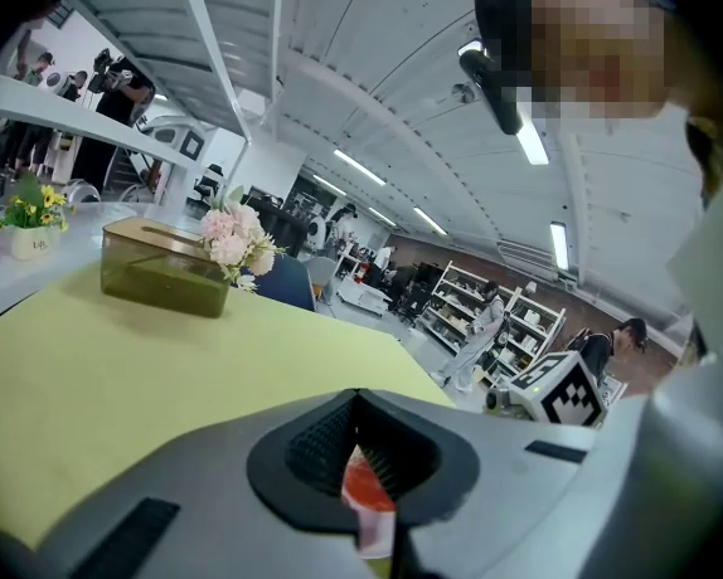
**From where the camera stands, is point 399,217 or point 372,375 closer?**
Point 372,375.

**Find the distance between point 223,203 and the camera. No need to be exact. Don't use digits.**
Two hundred eight millimetres.

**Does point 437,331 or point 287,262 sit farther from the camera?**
Point 437,331.

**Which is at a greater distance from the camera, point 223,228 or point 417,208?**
Point 417,208.

